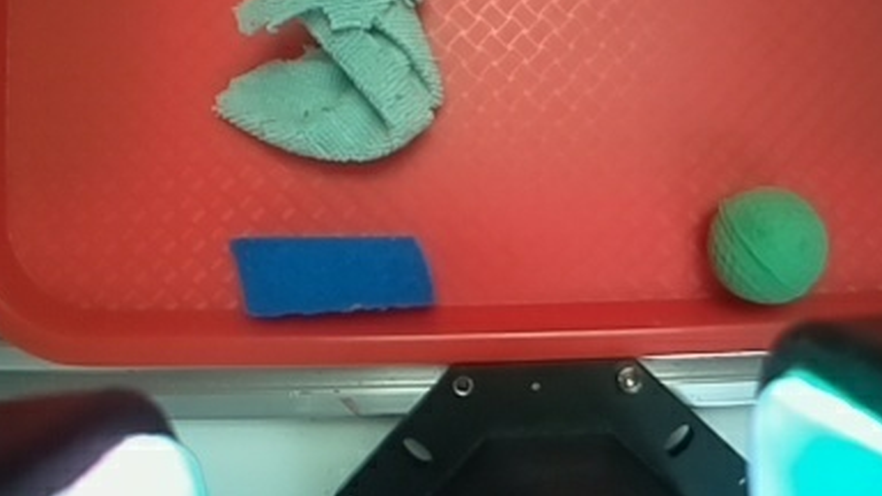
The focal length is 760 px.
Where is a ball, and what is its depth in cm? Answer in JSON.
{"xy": [770, 246], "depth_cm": 29.1}
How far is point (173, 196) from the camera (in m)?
0.312
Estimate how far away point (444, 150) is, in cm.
31.5
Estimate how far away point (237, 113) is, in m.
0.310
